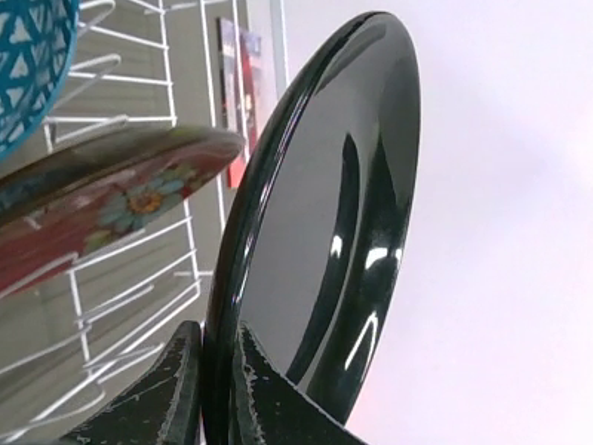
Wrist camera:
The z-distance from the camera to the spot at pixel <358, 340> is 24.2 cm.
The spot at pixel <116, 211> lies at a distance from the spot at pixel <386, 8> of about 58.8 cm.
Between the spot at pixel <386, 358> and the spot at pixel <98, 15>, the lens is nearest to the spot at pixel <98, 15>.
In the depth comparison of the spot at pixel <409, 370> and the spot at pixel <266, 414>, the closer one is the spot at pixel <266, 414>.
